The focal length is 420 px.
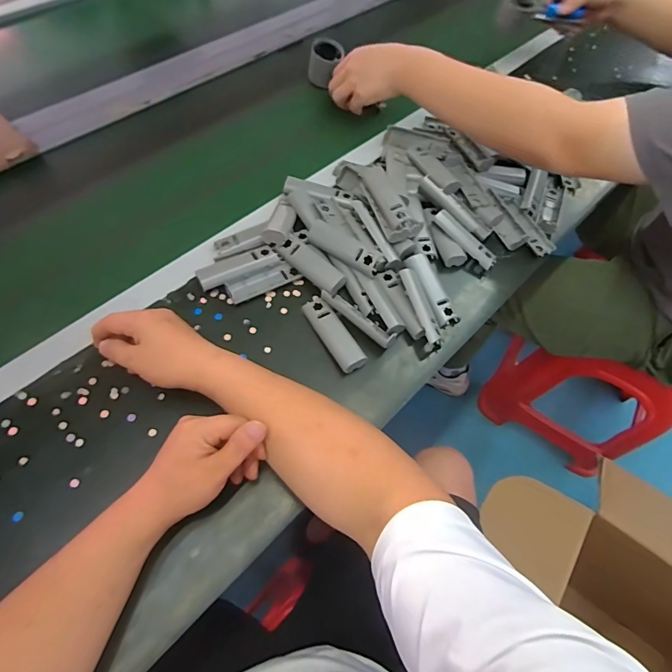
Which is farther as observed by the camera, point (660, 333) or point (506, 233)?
point (660, 333)

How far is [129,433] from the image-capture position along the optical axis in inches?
17.62

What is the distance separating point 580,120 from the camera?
52.8cm

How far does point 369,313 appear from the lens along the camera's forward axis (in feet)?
1.759

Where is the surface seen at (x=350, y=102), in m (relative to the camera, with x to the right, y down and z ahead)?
(0.024, -0.394, 0.714)

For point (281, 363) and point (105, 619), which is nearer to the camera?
point (105, 619)

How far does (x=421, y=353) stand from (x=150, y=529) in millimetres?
347

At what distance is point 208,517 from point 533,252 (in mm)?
556

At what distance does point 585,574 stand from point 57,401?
1.419 metres

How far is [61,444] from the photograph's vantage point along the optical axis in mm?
435

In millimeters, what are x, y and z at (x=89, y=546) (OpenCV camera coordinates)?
(-198, 169, 340)

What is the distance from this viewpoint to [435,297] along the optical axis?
1.831 ft

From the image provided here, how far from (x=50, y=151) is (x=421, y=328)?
62.5 centimetres

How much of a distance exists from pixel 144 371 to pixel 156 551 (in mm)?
169

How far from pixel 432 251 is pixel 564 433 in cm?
87.1

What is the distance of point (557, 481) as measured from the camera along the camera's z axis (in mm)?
1081

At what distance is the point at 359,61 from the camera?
26.53 inches

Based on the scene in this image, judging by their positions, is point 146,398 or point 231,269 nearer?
point 146,398

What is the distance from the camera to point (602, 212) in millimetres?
974

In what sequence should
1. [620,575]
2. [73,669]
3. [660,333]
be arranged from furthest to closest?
[620,575] → [660,333] → [73,669]

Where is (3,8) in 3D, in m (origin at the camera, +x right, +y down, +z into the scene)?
(-0.707, -0.697, 0.901)

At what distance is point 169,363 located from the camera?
1.400 feet

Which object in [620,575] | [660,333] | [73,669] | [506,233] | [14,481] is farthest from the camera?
[620,575]
